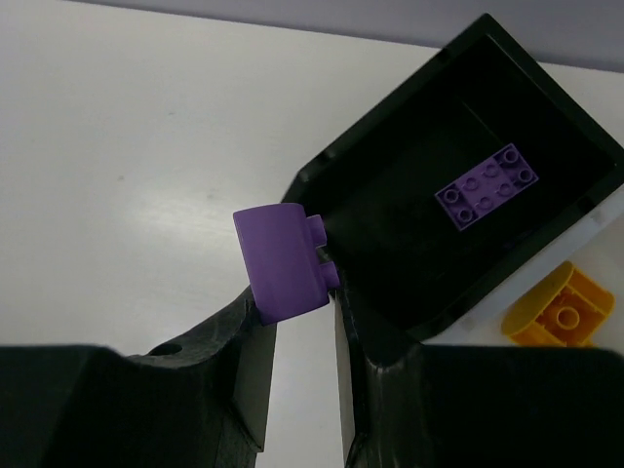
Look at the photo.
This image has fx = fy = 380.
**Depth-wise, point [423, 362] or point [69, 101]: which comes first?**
Point [423, 362] is closer.

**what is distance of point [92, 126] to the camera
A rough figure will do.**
Point [92, 126] sits about 33 centimetres away.

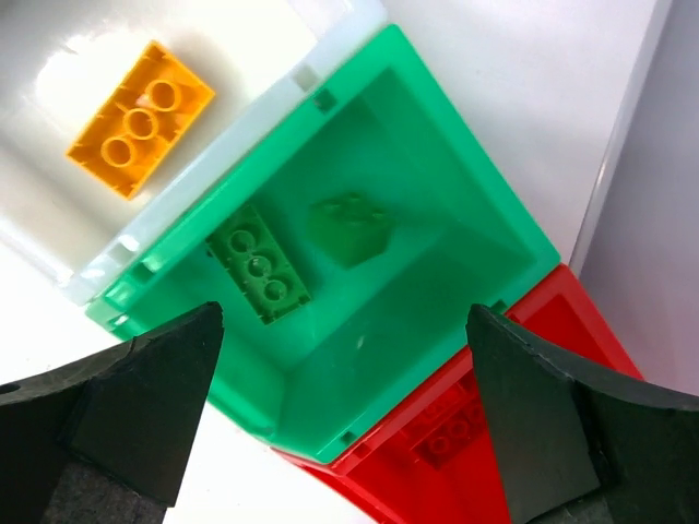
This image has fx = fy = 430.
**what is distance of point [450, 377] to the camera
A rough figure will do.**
Point [450, 377] sits about 19 centimetres away.

